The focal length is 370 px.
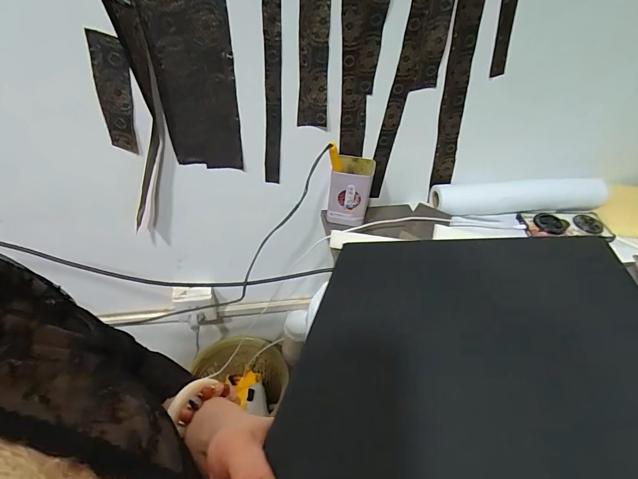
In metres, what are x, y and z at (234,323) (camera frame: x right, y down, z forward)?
(-0.224, 0.224, 0.973)

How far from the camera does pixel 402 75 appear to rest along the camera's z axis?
0.575 m

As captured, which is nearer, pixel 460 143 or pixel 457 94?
pixel 457 94

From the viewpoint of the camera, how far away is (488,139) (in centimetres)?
70.8

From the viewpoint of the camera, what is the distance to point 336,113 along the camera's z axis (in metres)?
0.613

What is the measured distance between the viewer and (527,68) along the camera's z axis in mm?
614

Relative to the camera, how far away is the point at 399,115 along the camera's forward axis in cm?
63.0

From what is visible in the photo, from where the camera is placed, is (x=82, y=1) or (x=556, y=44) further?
(x=556, y=44)

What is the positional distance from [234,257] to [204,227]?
0.294ft

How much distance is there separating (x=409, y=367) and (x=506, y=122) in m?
0.586

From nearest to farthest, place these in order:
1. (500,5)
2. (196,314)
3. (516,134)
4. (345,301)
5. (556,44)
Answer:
(345,301) < (500,5) < (556,44) < (516,134) < (196,314)

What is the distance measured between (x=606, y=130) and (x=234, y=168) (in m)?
0.742

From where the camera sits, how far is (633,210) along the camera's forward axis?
2.445ft

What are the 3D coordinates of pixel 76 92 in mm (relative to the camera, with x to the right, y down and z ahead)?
(-359, -218, 541)

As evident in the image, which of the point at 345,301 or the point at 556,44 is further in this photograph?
the point at 556,44

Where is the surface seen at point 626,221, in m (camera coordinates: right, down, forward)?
(0.615, -0.036, 0.730)

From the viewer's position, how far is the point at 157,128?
0.585 m

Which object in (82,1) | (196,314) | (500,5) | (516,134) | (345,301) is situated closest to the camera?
(345,301)

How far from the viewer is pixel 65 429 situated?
20.7 centimetres

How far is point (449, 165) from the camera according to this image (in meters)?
0.729

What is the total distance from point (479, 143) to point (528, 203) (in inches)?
6.26

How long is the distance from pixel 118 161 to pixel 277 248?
35.4 centimetres

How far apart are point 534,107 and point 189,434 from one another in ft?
2.494
